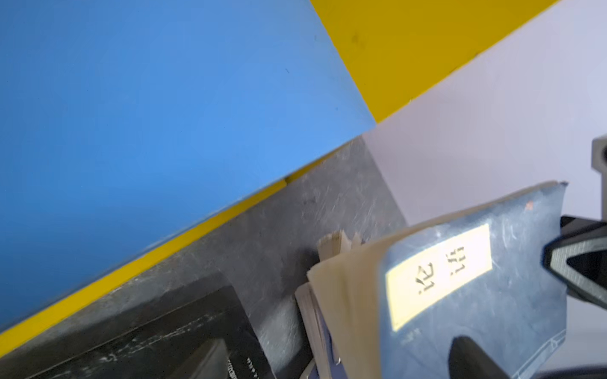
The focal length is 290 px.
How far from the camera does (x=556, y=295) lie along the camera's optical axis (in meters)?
0.207

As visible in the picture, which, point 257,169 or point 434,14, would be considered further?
point 434,14

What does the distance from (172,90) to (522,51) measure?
0.574 meters

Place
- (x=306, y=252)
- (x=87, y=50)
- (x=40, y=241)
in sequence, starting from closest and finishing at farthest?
(x=40, y=241) → (x=87, y=50) → (x=306, y=252)

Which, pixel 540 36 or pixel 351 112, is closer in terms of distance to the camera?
pixel 351 112

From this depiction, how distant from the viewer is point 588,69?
426 millimetres

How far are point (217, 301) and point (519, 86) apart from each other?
57.0cm

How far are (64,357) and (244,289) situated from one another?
12.8 cm

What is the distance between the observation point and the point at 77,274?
0.286 ft

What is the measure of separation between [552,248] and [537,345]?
0.226 ft

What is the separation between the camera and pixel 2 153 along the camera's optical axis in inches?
3.44

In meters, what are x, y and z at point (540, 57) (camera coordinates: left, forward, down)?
(-0.403, 0.452, -0.209)

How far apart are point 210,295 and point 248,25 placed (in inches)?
7.44

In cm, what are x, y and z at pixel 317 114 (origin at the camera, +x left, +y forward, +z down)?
(-1.2, 21.5, -5.2)

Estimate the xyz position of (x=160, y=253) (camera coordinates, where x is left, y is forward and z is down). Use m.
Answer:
(0.109, 0.236, 0.046)

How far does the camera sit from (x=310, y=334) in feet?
0.976

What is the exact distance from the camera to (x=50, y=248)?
0.281ft

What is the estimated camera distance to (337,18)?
279 mm

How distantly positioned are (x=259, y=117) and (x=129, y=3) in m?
0.072

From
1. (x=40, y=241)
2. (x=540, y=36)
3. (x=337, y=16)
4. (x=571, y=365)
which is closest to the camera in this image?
(x=40, y=241)

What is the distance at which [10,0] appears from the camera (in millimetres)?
105

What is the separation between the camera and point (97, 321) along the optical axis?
0.658ft

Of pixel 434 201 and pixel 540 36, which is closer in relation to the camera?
pixel 540 36
